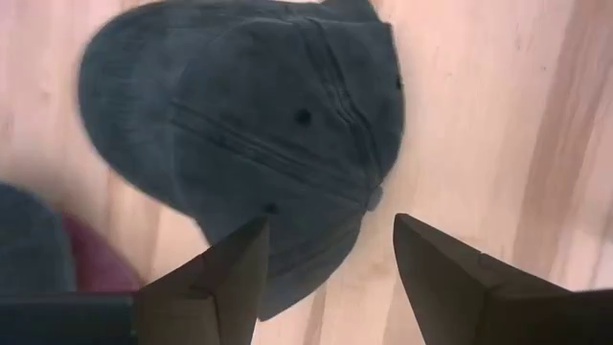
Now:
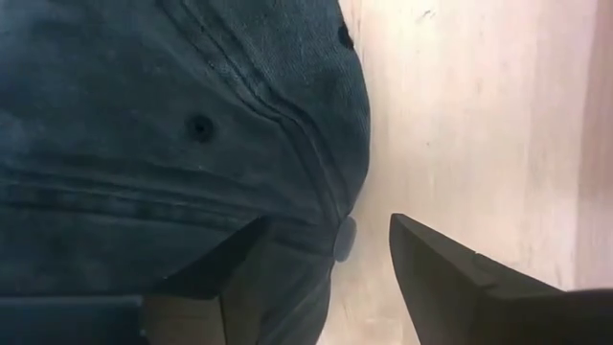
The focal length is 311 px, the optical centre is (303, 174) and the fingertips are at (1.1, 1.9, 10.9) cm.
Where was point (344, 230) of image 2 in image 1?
[376, 192]
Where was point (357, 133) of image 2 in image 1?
[394, 140]
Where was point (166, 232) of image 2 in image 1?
[272, 173]
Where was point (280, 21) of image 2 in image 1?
[366, 69]
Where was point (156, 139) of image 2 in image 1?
[276, 120]
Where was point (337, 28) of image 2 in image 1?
[396, 78]
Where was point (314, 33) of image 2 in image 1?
[383, 79]
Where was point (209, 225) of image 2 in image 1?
[291, 176]
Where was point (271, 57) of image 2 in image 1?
[357, 87]
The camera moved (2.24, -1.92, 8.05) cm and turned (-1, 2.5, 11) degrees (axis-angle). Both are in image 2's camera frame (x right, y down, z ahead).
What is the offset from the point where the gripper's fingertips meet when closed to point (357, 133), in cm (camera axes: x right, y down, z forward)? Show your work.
Same point in image 1: (394, 140)
Lens distortion: small
With the camera's turn undone = (394, 140) rotated by (1, -2.5, -11) degrees = (371, 120)
Shift in x = 371 − 357 = 14 px
Pixels from centre = 371 − 303 = 68 px
Depth = (focal length × move right − pixels from centre × move ahead) / shift = (311 × 2.24 − 68 × 8.05) / 14 = (696.64 − 547.4) / 14 = 149.24 / 14 = 10.7 cm
Right of the camera = (x − centre x) × depth / focal length = (357 − 303) × 10.7 / 311 = 1.9 cm
Down from the camera = (y − centre y) × depth / focal length = (133 − 174) × 10.7 / 311 = -1.4 cm
Offset = (right, down, depth) − fingertips = (1.9, -1.4, 10.7) − (1.1, 1.9, 10.9) = (0.8, -3.3, -0.2) cm
Would the fingertips close on that exact spot? no
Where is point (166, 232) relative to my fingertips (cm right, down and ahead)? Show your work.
Same point in image 1: (272, 173)
Lens distortion: small
With the camera's turn undone = (272, 173) rotated by (1, -2.5, -11) degrees = (258, 175)
Shift in x = 258 − 166 = 92 px
Pixels from centre = 258 − 303 = -45 px
Depth = (focal length × move right − pixels from centre × move ahead) / shift = (311 × 2.24 − (-45) × 8.05) / 92 = (696.64 − (-362.25)) / 92 = 1058.89 / 92 = 11.5 cm
Right of the camera = (x − centre x) × depth / focal length = (166 − 303) × 11.5 / 311 = -5.1 cm
Down from the camera = (y − centre y) × depth / focal length = (232 − 174) × 11.5 / 311 = 2.1 cm
Offset = (right, down, depth) − fingertips = (-5.1, 2.1, 11.5) − (1.1, 1.9, 10.9) = (-6.2, 0.2, 0.6) cm
Would the fingertips close on that exact spot? no
